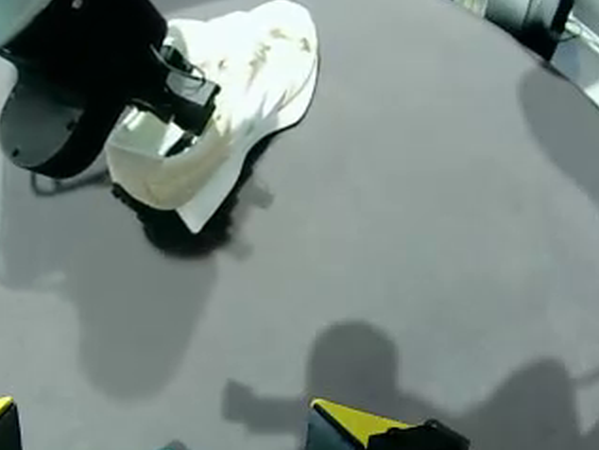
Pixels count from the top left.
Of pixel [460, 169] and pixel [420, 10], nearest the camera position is pixel [460, 169].
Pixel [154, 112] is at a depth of 22 cm.
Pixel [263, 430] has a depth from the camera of 29 cm.
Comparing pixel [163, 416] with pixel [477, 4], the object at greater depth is pixel [477, 4].
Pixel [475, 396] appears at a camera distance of 29 cm.
